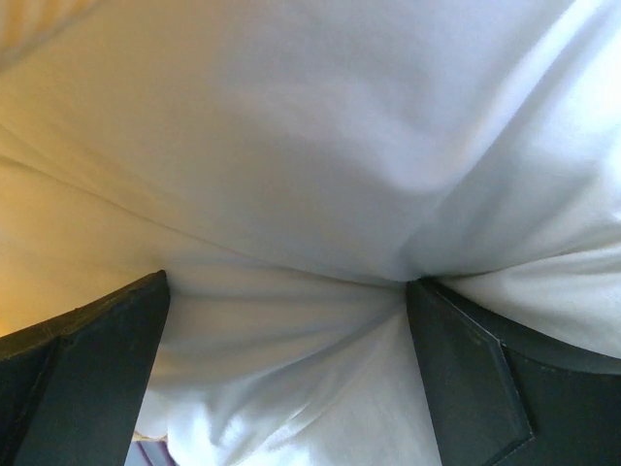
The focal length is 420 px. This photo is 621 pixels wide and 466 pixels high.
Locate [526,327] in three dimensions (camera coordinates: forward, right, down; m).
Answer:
(0.094, 0.048, 0.021)

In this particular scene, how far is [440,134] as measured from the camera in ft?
0.328

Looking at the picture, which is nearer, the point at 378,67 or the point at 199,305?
the point at 378,67

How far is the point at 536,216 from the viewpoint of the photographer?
0.099 meters

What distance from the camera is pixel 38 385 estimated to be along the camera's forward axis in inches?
2.96

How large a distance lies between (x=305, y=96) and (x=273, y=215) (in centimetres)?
3.6

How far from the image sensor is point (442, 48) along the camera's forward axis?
3.58 inches

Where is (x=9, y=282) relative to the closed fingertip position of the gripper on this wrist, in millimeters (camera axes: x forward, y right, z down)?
(4, -104, 0)

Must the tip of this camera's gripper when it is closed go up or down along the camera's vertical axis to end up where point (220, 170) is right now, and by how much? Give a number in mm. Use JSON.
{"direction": "up", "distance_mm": 36}

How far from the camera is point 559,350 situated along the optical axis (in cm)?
7.7

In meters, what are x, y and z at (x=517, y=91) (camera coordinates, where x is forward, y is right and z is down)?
(0.090, 0.044, -0.030)

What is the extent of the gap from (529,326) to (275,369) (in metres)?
0.080

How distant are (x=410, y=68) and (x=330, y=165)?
0.099ft

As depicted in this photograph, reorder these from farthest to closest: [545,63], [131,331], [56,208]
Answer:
[56,208], [131,331], [545,63]

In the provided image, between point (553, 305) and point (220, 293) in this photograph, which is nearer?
point (553, 305)

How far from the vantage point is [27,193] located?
0.463 feet

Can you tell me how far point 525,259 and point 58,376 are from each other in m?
0.108

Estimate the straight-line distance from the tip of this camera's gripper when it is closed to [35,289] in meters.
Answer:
0.093

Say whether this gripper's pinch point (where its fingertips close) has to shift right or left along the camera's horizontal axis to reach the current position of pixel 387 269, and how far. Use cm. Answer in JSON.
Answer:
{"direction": "right", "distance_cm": 3.0}

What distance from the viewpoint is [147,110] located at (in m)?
0.122

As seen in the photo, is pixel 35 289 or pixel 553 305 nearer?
pixel 553 305

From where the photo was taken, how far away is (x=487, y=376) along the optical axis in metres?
0.085

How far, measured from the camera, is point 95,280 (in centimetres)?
14.5

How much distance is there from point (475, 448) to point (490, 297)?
0.122ft

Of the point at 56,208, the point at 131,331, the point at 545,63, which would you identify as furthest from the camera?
the point at 56,208

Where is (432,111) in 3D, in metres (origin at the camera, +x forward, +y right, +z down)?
(0.098, 0.028, -0.028)
